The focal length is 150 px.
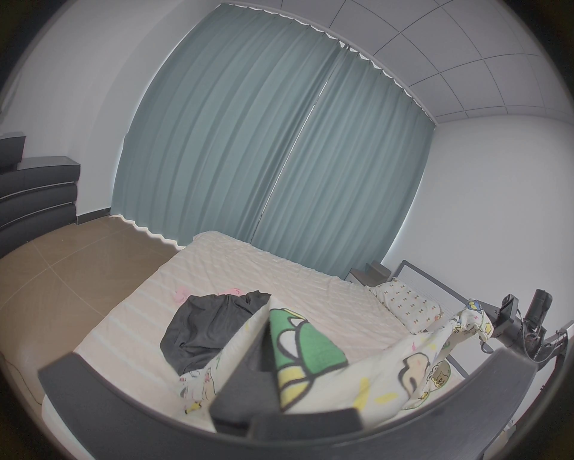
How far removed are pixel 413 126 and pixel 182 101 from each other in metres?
2.649

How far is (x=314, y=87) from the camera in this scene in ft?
3.830

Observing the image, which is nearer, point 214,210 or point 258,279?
point 258,279

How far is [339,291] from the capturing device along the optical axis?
1141mm

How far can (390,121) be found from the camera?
1.359m

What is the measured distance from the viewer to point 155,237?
1384 millimetres

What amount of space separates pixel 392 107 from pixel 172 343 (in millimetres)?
2562

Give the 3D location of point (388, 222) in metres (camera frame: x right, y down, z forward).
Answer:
(1.273, -0.087, 1.709)

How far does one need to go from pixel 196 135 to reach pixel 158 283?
4.321 feet

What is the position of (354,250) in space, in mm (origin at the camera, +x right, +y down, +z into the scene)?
(816, 248, 1746)

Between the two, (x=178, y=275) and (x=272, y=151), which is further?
(x=272, y=151)

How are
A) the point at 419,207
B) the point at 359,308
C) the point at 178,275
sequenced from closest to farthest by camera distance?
the point at 178,275
the point at 359,308
the point at 419,207

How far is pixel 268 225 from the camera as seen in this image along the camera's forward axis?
150.3 centimetres

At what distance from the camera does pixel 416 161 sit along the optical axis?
4.997 feet

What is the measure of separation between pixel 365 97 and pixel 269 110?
3.592 feet

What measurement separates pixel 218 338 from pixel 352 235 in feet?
5.420

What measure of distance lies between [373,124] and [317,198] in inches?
42.33

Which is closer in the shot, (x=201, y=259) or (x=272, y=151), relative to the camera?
(x=201, y=259)

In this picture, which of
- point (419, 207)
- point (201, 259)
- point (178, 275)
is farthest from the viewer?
point (419, 207)

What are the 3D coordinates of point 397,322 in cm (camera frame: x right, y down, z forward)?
(89.5, 74.6, 95.4)

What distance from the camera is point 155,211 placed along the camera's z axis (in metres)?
1.311

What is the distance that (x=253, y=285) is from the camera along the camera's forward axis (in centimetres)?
77.7

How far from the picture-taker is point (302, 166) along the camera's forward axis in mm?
1394
